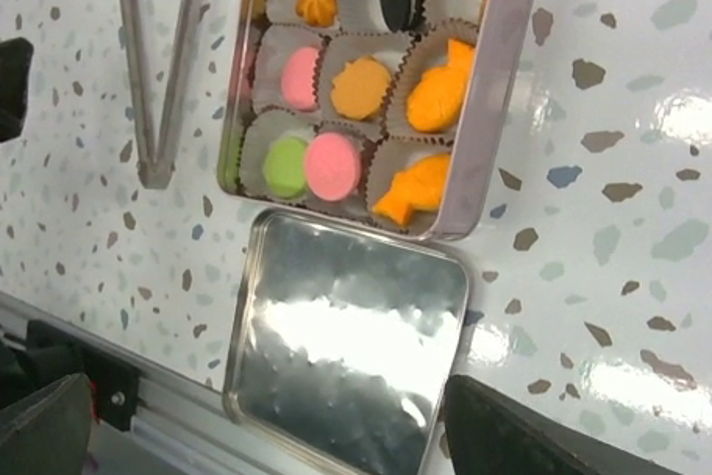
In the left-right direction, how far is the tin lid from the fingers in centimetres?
right by 5.9 centimetres

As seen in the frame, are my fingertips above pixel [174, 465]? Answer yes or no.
yes

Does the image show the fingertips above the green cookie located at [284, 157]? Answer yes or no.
no

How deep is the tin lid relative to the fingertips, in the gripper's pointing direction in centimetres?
20.9 centimetres

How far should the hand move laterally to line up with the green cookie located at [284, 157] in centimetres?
right by 1.1 centimetres

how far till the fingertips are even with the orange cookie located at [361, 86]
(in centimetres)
29.3 centimetres

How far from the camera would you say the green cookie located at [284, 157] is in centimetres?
45.9 centimetres

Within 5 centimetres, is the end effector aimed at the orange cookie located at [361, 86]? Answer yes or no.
no

